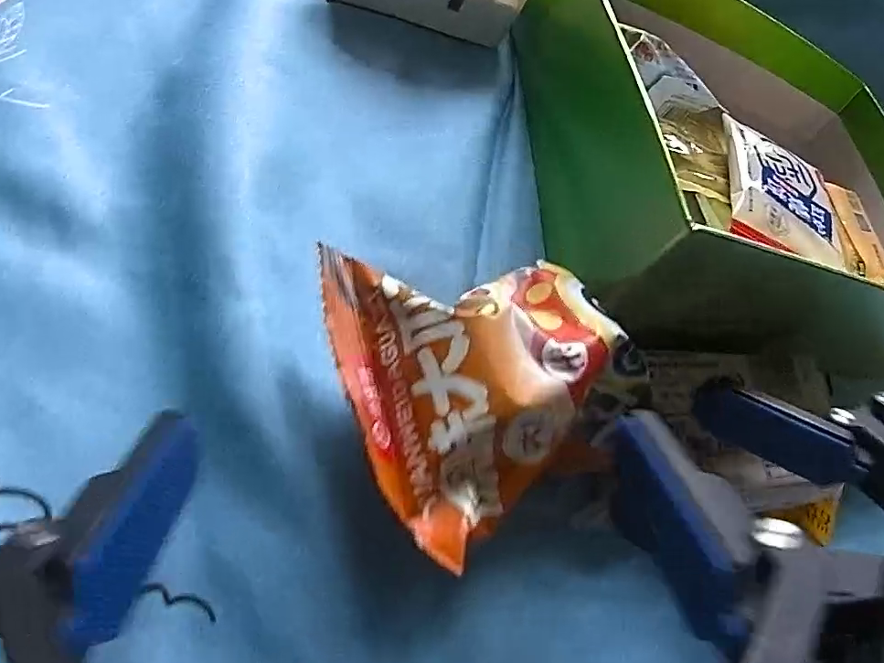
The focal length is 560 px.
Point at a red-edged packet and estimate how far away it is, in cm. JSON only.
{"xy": [468, 395], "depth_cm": 11.1}
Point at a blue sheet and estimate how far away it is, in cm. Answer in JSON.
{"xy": [42, 209], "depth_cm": 14.7}
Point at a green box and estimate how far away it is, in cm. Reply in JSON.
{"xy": [682, 283], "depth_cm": 15.0}
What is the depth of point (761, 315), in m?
0.166
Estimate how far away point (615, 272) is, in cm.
15.8
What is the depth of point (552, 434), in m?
0.117
